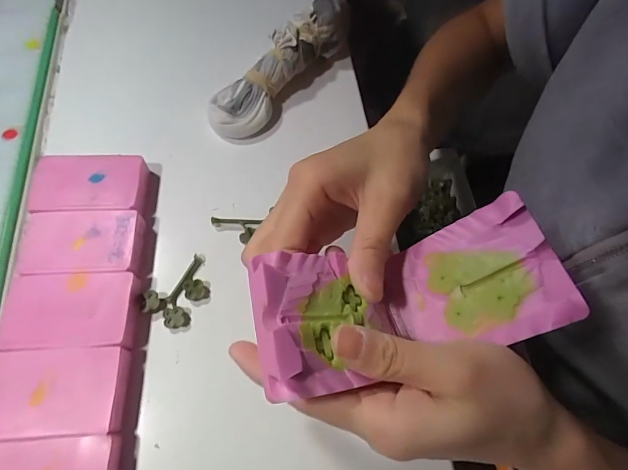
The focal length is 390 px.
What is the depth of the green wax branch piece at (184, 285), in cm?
25.0
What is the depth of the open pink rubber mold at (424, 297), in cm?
17.7
